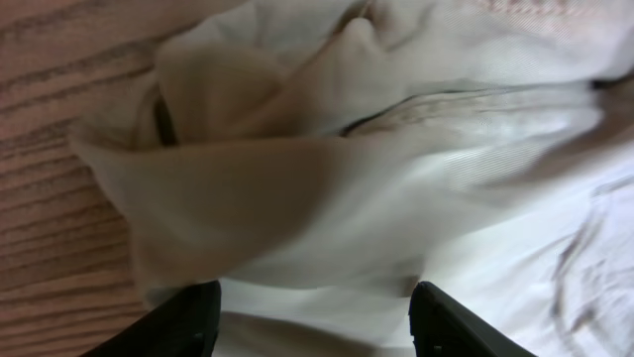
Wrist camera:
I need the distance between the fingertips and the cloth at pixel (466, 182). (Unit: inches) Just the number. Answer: 3.1
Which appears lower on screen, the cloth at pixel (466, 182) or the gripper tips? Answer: the gripper tips
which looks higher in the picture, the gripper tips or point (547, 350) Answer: the gripper tips
